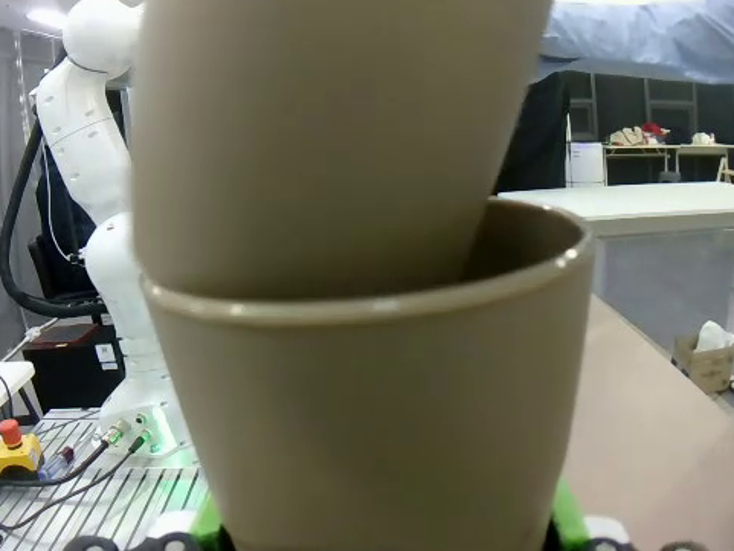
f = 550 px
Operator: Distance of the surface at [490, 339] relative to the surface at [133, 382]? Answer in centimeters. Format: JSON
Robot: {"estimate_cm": 87.5}
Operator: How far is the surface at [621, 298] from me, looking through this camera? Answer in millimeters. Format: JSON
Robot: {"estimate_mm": 3310}
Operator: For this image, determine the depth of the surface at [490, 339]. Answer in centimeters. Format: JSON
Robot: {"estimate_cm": 6.3}
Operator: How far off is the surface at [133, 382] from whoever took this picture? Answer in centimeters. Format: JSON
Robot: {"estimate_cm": 82.4}
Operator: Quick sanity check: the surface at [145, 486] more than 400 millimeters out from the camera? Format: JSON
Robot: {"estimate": true}
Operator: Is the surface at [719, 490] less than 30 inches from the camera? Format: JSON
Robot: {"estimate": true}
